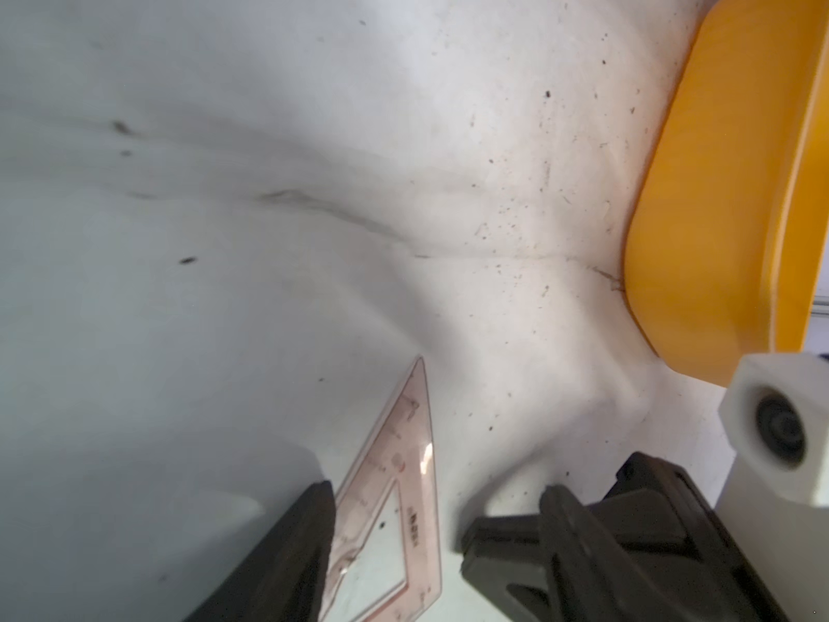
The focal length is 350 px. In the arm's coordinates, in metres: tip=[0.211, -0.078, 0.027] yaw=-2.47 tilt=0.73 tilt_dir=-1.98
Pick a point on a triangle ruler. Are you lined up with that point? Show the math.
Triangle ruler: at (391, 517)
Going straight down, the gripper lands at: (407, 474)
Gap right in the image ≈ -0.006 m
Gap up in the image ≈ -0.011 m
Image right, in the arm's axes = (cos(yaw), sin(yaw)) = (cos(-2.47), sin(-2.47)) = (-0.783, -0.622)
Image up, in the arm's axes = (-sin(yaw), cos(yaw)) = (0.622, -0.783)
Move = gap right × image right + gap up × image up = -0.006 × (-0.783, -0.622) + (-0.011) × (0.622, -0.783) = (-0.002, 0.012) m
Goal = tip + move = (0.211, -0.078) + (-0.002, 0.012) = (0.209, -0.066) m
Distance to move = √((-0.002)² + 0.012²) = 0.012 m
Lined up (within 0.02 m)? 0.012 < 0.02, so yes
